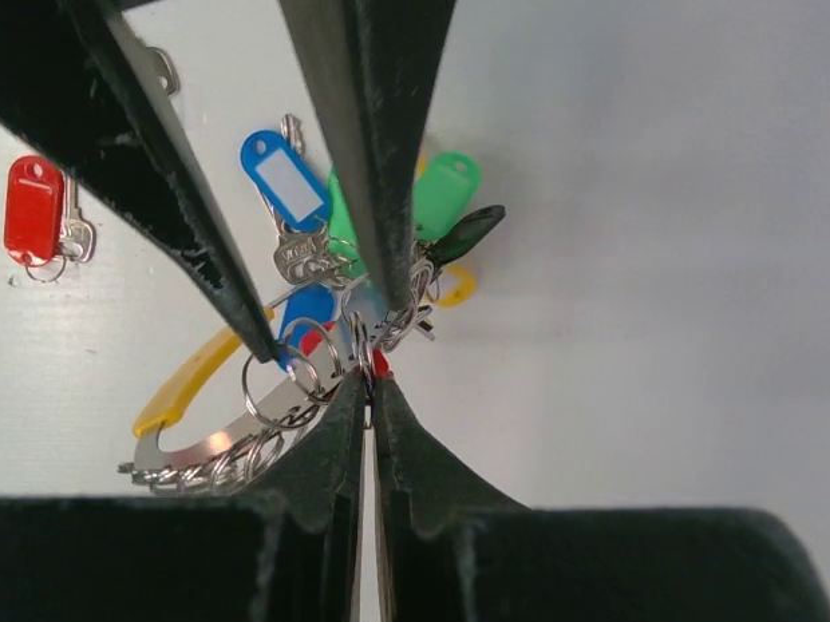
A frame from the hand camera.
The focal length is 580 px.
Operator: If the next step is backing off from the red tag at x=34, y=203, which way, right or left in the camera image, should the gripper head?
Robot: right
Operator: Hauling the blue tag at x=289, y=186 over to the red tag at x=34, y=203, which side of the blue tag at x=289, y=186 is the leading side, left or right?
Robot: left
